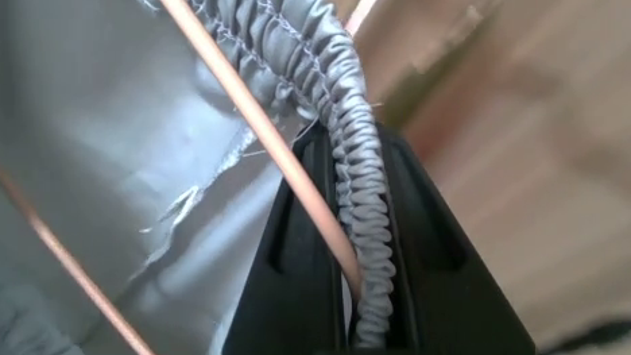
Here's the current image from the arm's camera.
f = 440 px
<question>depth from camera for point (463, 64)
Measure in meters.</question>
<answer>0.712 m</answer>
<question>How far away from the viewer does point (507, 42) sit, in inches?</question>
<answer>25.7 in</answer>
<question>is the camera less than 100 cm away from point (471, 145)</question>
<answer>yes</answer>
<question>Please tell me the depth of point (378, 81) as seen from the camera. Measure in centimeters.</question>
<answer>82.6 cm</answer>
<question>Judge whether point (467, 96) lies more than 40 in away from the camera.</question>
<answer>no</answer>
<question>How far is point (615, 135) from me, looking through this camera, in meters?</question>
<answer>0.644 m</answer>
